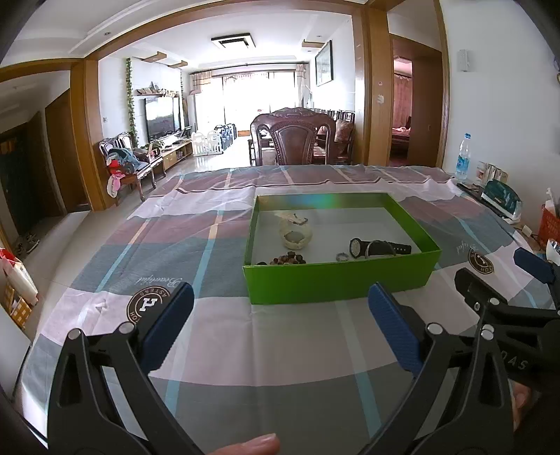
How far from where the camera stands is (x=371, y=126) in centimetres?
200.6

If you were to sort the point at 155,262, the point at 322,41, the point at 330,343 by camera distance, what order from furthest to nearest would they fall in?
the point at 322,41 → the point at 155,262 → the point at 330,343

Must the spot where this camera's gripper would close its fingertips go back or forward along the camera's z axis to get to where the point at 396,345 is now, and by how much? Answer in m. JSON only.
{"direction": "back", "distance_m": 0.059}

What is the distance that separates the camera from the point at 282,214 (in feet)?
1.243

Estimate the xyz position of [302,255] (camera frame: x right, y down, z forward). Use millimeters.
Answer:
(38, 57, 361)

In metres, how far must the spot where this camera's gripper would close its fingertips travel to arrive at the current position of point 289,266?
0.109

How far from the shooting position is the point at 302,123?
1.024 meters

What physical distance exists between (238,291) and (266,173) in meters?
0.531

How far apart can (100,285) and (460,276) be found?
50.3cm

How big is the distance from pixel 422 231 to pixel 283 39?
4.617 meters

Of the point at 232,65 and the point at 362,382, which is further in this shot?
the point at 232,65

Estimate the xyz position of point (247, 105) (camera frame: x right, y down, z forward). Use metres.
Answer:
(-0.861, -3.059, 5.054)

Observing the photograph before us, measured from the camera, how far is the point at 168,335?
7.5 cm

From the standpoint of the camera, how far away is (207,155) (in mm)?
4542

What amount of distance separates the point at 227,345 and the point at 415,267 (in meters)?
0.264

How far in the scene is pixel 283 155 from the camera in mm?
1092

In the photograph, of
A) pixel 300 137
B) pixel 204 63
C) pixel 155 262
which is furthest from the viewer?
pixel 204 63

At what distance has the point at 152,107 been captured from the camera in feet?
10.979

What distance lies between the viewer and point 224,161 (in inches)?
154.63

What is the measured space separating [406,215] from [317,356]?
27.7 centimetres

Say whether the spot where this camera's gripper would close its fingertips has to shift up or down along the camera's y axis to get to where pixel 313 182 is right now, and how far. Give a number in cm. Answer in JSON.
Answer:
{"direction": "up", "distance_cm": 15.9}

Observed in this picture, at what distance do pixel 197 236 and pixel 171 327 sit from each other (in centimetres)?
36.6

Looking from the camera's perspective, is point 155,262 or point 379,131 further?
point 379,131

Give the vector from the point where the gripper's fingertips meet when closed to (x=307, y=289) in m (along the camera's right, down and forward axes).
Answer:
(0.035, 0.049, 0.129)

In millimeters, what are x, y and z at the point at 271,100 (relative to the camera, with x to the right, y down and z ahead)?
(-224, -3180, 5015)

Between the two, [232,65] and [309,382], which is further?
[232,65]

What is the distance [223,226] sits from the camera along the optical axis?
0.454 m
